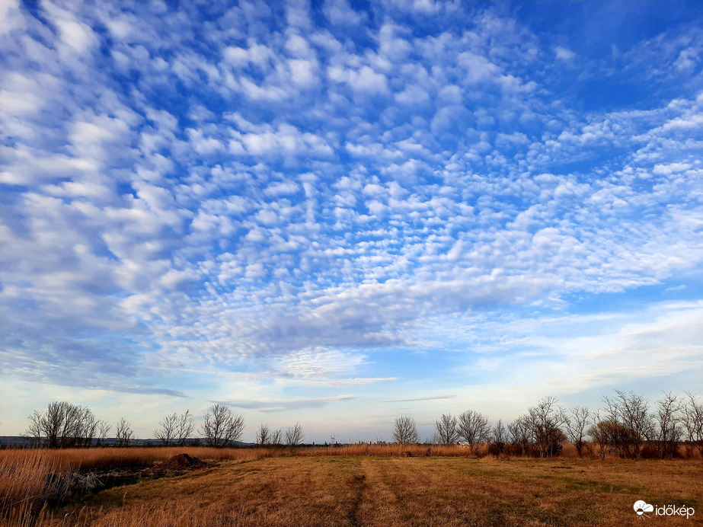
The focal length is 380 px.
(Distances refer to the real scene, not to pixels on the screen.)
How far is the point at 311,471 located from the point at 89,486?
14617mm

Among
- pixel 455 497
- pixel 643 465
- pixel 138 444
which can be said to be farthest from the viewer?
pixel 138 444

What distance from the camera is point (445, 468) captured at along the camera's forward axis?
32188 mm

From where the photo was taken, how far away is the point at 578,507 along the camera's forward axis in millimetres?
15375

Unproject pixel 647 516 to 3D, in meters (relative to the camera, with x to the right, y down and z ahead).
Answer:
(10.51, 8.98, 13.48)

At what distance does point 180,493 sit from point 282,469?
12.9 meters

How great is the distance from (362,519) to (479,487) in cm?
895

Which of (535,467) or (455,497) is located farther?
(535,467)

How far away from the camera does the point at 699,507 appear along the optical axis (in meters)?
14.3

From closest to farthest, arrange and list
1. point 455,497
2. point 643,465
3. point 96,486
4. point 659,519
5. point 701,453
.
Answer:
point 659,519, point 455,497, point 96,486, point 643,465, point 701,453

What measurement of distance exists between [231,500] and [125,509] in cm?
447

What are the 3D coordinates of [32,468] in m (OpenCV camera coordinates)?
(-12.45, 8.01, 14.82)

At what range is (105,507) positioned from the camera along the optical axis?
17.3m

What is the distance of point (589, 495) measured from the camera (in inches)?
687

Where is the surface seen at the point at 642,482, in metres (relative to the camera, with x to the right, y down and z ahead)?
(15.48, 11.65, 20.22)

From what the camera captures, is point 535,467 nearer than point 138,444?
Yes

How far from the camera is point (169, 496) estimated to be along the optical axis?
789 inches

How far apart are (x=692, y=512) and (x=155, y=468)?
36.6 m

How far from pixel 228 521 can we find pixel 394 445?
53.4 m

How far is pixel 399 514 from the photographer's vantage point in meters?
15.1

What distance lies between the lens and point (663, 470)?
26.2 metres

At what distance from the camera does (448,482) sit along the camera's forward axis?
2280 centimetres

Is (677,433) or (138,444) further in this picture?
(138,444)
